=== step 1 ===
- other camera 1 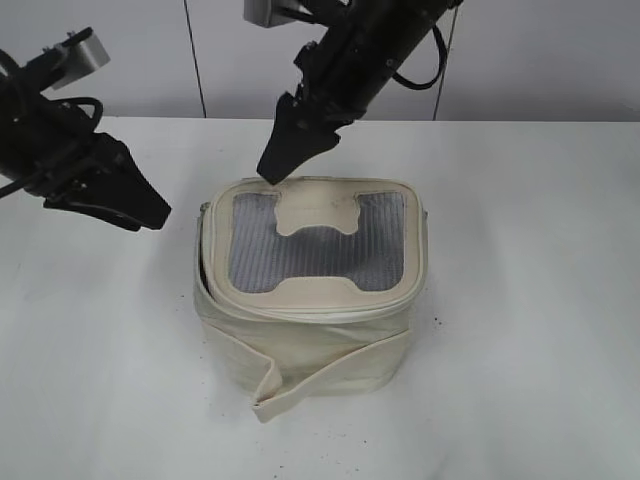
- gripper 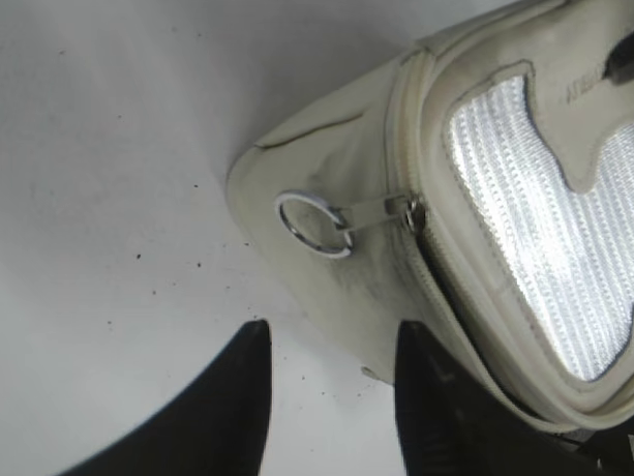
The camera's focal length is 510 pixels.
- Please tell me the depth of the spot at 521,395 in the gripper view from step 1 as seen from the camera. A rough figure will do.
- It's 6 in away.
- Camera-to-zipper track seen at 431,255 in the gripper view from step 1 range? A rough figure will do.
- Around 6 in.
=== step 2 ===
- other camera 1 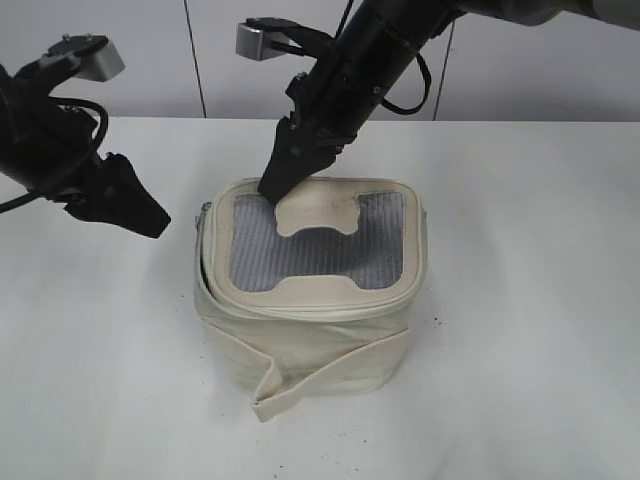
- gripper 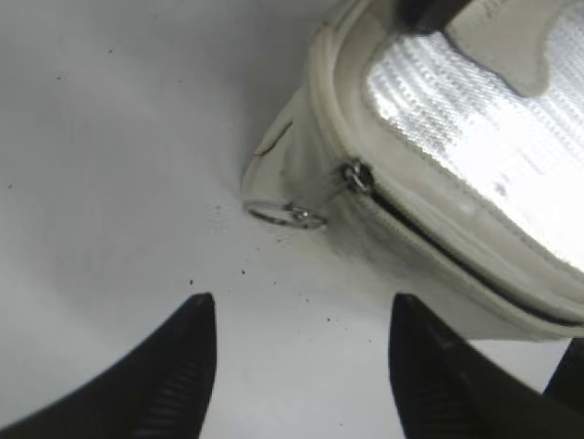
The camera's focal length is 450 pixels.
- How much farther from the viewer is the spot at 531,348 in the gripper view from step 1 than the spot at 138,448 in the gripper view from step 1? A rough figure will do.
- By about 3 in.
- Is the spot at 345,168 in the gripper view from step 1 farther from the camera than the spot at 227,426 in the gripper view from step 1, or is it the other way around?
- The spot at 345,168 in the gripper view from step 1 sits farther back.
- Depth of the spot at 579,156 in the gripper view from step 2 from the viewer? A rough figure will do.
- The spot at 579,156 in the gripper view from step 2 sits about 6 in away.
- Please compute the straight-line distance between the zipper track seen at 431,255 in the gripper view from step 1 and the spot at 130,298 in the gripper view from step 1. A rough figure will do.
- The distance is about 6 in.
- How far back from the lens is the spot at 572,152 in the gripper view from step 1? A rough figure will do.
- About 7 in from the camera.
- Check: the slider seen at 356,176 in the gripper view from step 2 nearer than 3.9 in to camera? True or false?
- false
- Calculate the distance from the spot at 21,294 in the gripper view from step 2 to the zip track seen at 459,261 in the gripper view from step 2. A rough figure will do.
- Roughly 8 in.
